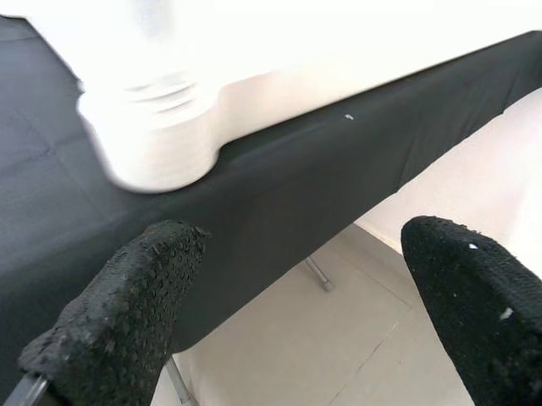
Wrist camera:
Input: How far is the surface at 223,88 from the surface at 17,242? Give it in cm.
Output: 10.2cm.
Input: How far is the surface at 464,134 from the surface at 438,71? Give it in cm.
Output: 10.8cm.
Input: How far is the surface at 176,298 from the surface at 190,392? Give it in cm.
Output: 78.7cm.
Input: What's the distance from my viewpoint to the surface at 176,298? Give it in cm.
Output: 8.2cm.
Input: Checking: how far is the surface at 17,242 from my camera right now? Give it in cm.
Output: 12.6cm.
